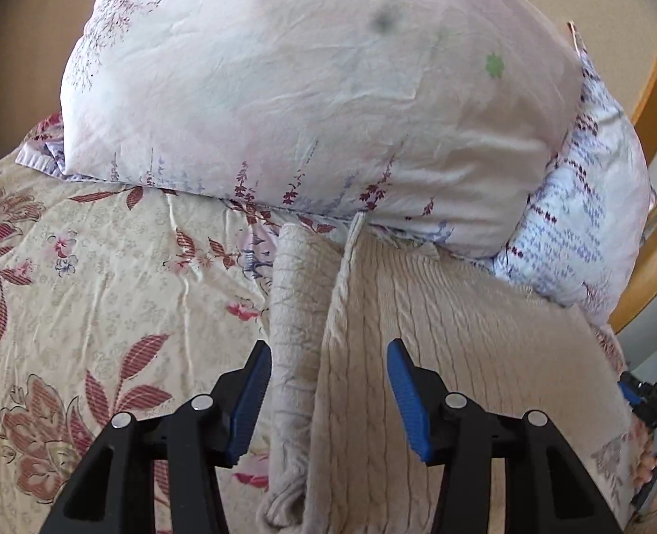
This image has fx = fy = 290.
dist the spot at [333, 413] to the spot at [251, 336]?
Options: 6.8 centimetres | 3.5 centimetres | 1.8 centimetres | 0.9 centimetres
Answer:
6.8 centimetres
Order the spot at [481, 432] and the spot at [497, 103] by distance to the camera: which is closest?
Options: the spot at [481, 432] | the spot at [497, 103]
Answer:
the spot at [481, 432]
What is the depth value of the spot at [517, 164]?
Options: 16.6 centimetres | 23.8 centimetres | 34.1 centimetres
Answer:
23.8 centimetres
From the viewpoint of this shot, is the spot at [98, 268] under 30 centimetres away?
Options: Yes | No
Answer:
Yes
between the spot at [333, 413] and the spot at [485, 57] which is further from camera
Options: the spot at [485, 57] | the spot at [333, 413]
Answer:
the spot at [485, 57]
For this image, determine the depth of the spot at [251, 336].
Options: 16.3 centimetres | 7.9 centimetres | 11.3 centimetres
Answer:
16.3 centimetres
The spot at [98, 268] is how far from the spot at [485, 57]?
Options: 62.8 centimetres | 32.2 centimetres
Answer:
32.2 centimetres
